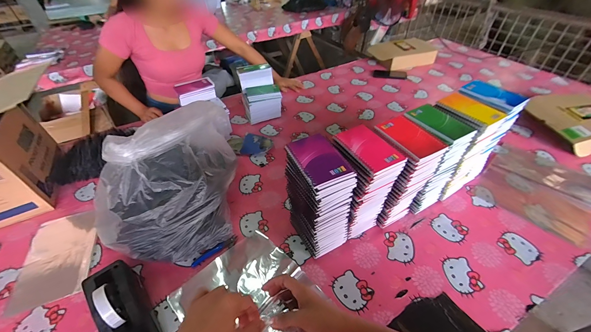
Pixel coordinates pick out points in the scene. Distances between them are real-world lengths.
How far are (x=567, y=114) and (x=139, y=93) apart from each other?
1.818 m

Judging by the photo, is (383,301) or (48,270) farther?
(48,270)

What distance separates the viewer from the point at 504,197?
0.775 m

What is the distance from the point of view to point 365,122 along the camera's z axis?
104.7cm

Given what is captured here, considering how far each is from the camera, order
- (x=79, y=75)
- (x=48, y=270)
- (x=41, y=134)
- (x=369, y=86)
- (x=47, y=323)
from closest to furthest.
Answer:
1. (x=47, y=323)
2. (x=48, y=270)
3. (x=41, y=134)
4. (x=369, y=86)
5. (x=79, y=75)

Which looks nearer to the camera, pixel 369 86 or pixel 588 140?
pixel 588 140

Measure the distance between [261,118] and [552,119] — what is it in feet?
3.905

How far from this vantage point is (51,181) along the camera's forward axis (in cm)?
84.9

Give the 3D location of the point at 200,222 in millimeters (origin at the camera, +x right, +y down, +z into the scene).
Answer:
(-239, 141, 636)

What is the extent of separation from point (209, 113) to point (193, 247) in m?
0.342

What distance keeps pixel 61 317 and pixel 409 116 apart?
911mm

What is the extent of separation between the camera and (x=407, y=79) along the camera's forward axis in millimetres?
1365

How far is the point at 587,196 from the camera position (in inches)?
31.23

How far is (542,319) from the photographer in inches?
56.05

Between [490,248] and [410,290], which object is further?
[490,248]

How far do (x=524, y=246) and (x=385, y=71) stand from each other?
108.0 cm

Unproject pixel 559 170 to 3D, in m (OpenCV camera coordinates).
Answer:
(0.918, 0.015, 0.880)

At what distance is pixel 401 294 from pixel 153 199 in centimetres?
59.4

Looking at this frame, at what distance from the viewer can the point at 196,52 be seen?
1148 millimetres

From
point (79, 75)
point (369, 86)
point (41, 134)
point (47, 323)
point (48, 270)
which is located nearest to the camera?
point (47, 323)

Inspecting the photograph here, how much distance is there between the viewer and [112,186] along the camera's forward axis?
0.533 metres

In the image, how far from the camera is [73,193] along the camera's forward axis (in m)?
0.827

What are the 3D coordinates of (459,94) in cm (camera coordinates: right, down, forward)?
(45.1, -19.5, 69.6)
